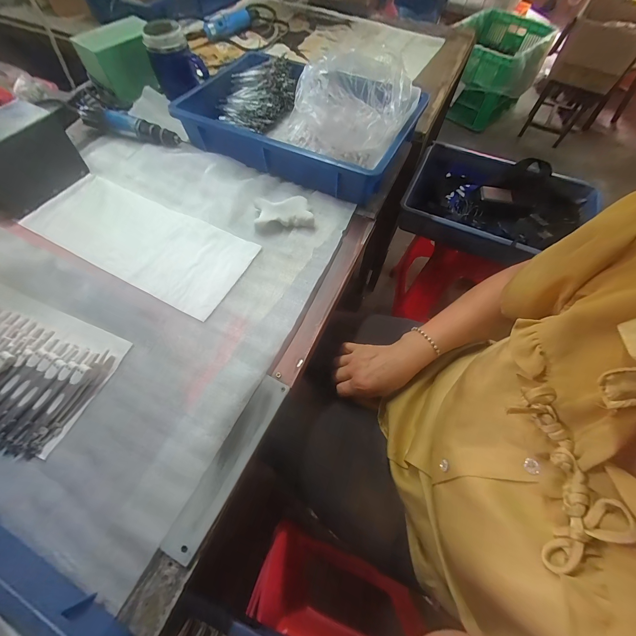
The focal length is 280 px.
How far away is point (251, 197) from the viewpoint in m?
0.497

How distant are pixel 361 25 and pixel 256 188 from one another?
797 millimetres

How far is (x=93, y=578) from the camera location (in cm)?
26.8

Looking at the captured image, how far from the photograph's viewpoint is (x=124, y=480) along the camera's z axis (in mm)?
305

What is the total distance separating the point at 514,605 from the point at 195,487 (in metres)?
0.288

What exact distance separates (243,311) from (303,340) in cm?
9.9

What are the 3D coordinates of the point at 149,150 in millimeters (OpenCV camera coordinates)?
(-340, -339, 569)

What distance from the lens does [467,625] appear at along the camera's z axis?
27.2cm

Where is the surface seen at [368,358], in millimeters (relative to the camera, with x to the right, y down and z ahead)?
(75, 61, 421)

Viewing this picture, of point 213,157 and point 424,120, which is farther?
point 424,120

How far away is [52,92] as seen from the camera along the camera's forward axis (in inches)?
24.53

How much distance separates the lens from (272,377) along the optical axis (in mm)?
361

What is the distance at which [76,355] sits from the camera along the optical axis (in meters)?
0.349

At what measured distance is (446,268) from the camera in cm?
81.5

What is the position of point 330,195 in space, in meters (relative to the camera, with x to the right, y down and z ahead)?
(0.023, -0.224, 0.516)

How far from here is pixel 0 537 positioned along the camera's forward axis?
0.262 m

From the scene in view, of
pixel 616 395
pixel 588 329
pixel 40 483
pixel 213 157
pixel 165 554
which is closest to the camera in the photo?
pixel 616 395

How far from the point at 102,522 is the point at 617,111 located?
2.792 metres

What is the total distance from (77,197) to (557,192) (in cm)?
103.5

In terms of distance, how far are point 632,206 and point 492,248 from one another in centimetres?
43.8

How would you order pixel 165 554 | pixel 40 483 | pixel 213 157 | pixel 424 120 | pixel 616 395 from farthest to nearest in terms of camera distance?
pixel 424 120 → pixel 213 157 → pixel 40 483 → pixel 165 554 → pixel 616 395

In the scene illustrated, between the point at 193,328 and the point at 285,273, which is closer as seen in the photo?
the point at 193,328

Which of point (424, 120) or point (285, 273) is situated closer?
point (285, 273)
